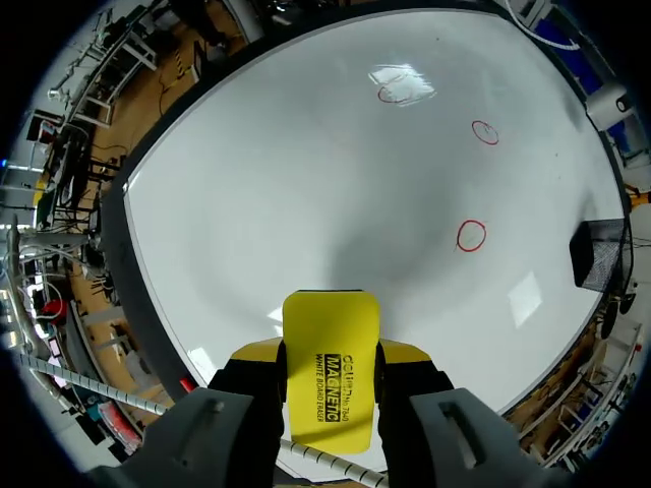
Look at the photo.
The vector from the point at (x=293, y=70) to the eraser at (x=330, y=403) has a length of 30 cm.
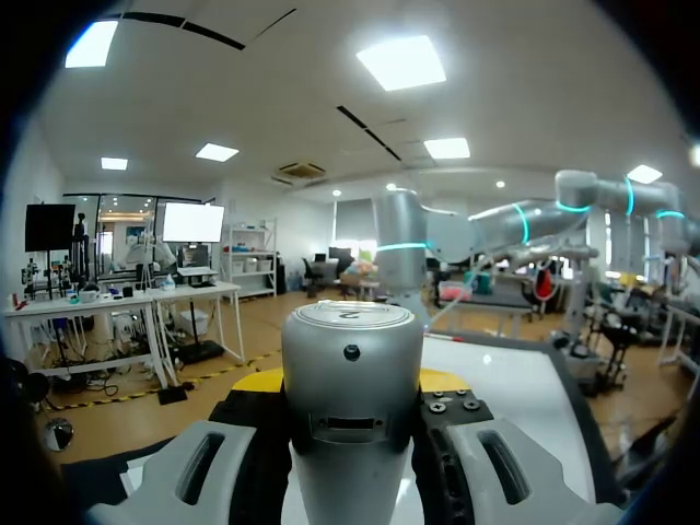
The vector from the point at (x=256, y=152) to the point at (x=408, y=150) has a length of 239 cm.
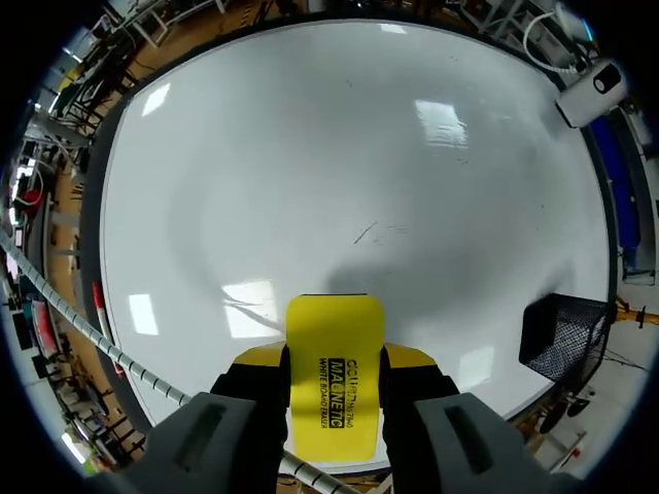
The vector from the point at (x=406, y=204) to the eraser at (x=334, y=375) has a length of 13 cm.
